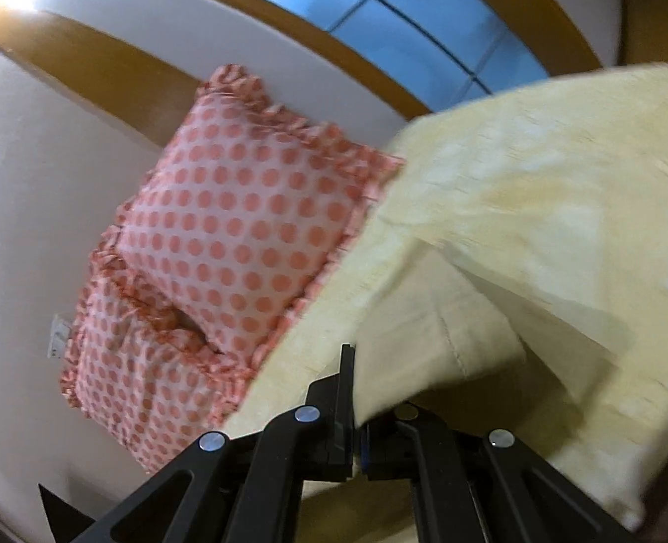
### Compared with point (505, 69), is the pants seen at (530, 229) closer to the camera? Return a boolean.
True

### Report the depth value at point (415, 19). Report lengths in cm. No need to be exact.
Looking through the camera, point (415, 19) is about 86 cm away.

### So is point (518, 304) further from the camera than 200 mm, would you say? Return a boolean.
False

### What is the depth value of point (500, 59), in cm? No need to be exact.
The distance between the lens and point (500, 59) is 93 cm.

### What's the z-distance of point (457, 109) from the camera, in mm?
Relative to the camera, point (457, 109) sits at a depth of 338 mm.

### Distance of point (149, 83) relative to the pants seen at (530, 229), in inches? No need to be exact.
Between the pants seen at (530, 229) and point (149, 83), the distance is 30 in.

